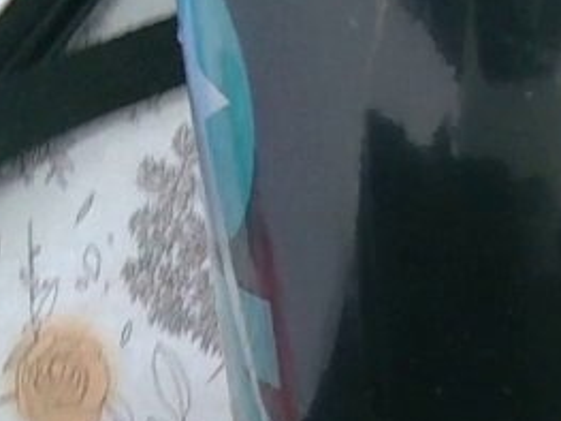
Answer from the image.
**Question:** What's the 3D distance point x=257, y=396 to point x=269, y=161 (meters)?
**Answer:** 0.024 m

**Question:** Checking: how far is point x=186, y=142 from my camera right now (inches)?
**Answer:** 10.8 in

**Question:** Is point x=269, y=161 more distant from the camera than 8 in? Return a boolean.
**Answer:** false

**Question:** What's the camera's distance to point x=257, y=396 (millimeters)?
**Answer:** 90 mm

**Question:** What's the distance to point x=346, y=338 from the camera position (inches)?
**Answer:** 3.1 in

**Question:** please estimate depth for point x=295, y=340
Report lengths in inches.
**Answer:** 3.3 in

